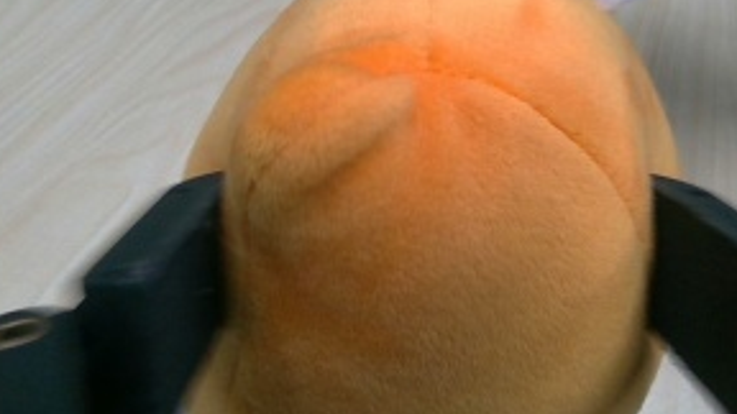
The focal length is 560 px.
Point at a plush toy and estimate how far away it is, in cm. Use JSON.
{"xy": [436, 136], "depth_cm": 7.5}
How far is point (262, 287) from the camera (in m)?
0.079
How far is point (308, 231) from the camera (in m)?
0.076
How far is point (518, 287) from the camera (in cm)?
7.5
